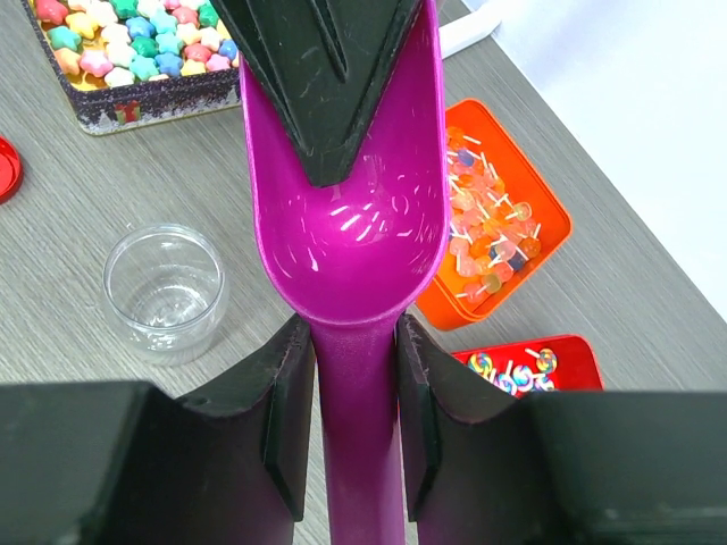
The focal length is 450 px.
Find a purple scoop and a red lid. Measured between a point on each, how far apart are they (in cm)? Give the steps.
Purple scoop: pixel (352, 249), depth: about 15.4 cm
Red lid: pixel (11, 167), depth: about 34.1 cm
Difference in the image plane: about 27.9 cm
Depth difference = 34.1 - 15.4 = 18.7 cm
Distance = sqrt(difference in the image plane^2 + depth difference^2) = sqrt(27.9^2 + 18.7^2) = 33.6 cm
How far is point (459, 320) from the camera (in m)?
0.401
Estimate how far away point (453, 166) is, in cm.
49.1
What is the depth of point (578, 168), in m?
0.589
